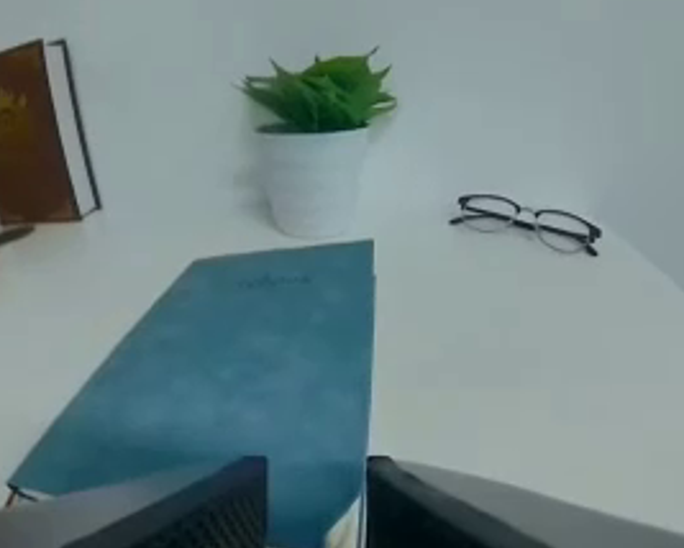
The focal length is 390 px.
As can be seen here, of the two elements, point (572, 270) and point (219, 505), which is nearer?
point (219, 505)

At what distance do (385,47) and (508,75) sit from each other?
128 mm

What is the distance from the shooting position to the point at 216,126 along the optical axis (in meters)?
0.400

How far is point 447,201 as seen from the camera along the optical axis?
1.381ft

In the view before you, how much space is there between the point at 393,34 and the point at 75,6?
36.5cm

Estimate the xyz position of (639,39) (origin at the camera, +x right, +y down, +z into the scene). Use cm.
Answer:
(31.4, -24.2, 31.4)

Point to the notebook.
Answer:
[224, 357]

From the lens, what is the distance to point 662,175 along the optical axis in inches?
14.94

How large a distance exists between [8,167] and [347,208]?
0.430 metres

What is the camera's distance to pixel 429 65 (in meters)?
0.356

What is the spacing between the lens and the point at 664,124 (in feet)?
1.153

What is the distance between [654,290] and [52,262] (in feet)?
1.761

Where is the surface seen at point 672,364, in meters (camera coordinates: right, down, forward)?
(0.202, 0.056, 0.195)

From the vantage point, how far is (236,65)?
0.368 m

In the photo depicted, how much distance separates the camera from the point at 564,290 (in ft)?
0.883

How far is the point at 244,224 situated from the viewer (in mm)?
387

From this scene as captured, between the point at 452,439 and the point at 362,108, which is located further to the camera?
the point at 362,108

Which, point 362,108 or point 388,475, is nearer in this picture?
point 388,475
